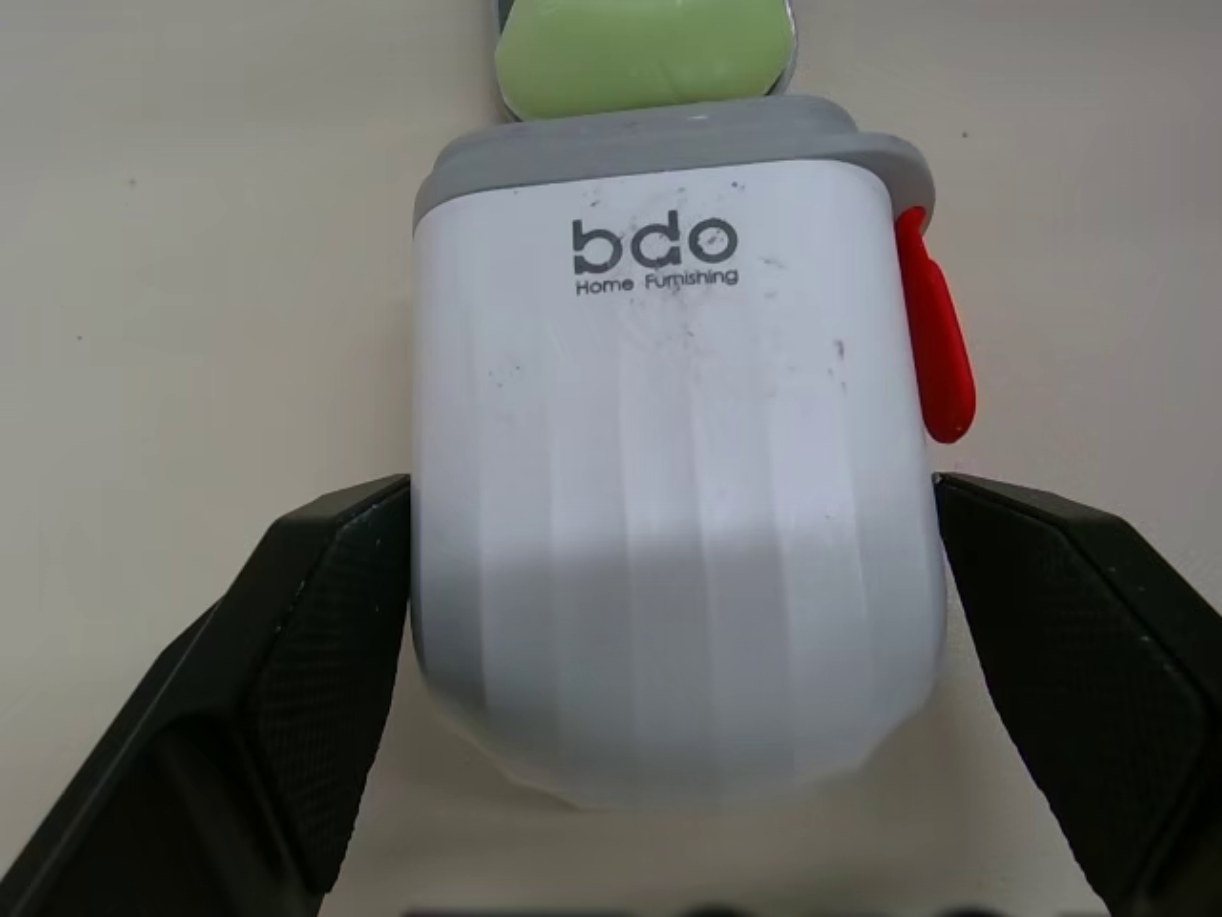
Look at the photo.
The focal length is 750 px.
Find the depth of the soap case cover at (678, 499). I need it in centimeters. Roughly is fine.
8 cm
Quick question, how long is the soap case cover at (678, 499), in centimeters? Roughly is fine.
8 cm
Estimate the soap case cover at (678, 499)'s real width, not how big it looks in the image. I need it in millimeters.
58 mm
